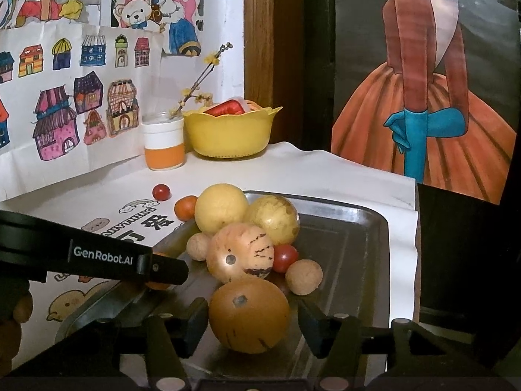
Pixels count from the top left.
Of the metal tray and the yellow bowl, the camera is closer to the metal tray.
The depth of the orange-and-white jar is 451 millimeters.
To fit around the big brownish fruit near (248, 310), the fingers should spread 39 millimeters.
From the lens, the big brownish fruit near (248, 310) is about 124 millimeters away.
